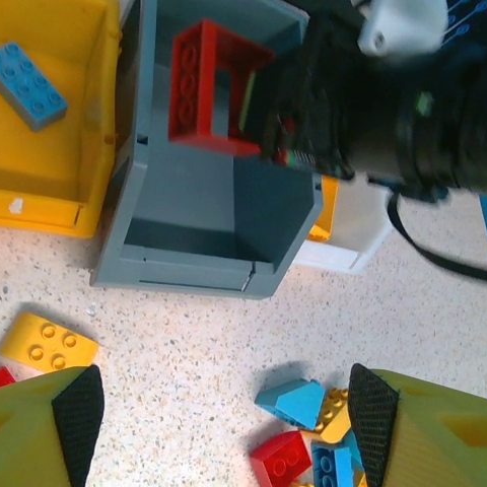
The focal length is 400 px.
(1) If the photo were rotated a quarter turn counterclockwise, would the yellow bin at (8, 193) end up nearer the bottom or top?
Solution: bottom
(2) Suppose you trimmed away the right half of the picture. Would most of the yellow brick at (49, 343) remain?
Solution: yes
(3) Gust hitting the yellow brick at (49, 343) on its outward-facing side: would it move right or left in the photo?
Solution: right
